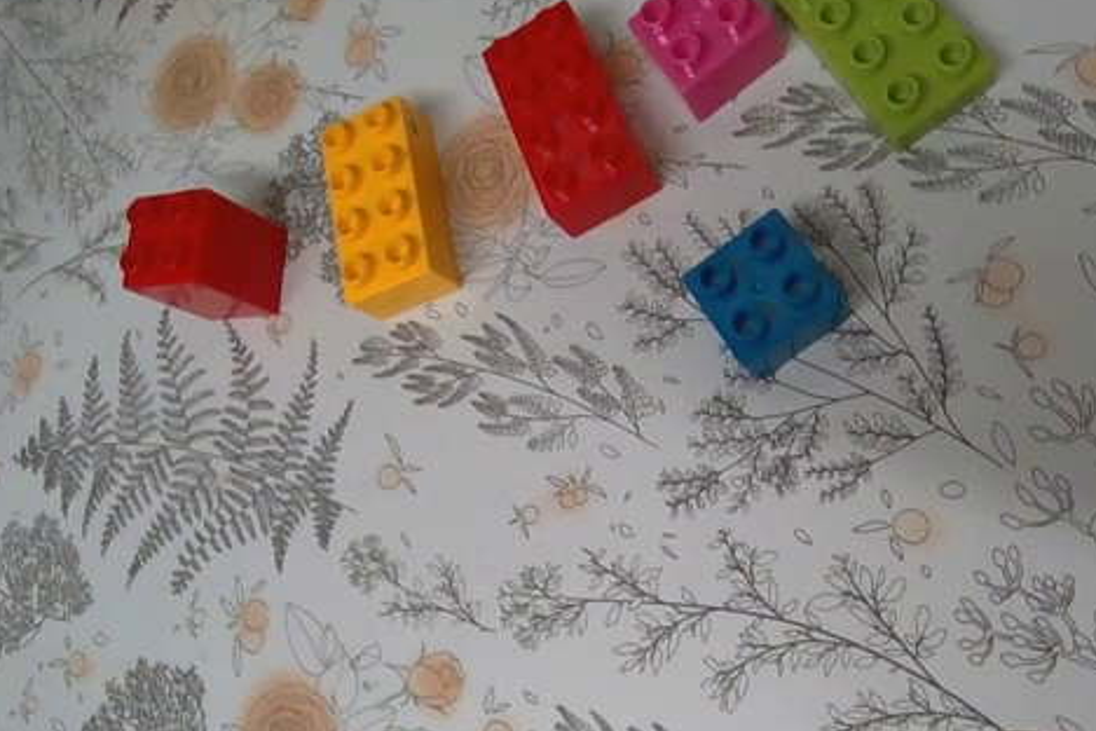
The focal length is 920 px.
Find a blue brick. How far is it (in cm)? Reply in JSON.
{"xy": [762, 291], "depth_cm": 24.0}
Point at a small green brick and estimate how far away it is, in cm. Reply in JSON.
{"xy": [867, 12], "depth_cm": 25.1}
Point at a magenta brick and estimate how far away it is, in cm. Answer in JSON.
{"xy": [706, 29], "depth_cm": 25.8}
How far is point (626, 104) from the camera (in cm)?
28.5
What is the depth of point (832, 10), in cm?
25.4
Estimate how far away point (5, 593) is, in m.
0.344
